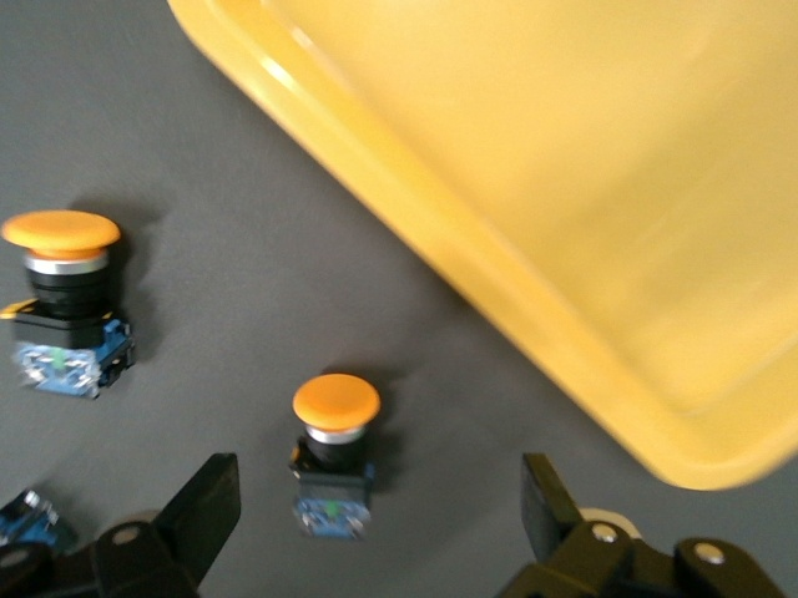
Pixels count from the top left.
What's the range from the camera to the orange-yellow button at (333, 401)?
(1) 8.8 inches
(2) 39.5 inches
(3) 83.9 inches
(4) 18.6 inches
(1) 8.8 inches
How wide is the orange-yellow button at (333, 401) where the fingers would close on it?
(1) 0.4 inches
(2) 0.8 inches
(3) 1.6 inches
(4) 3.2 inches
(3) 1.6 inches
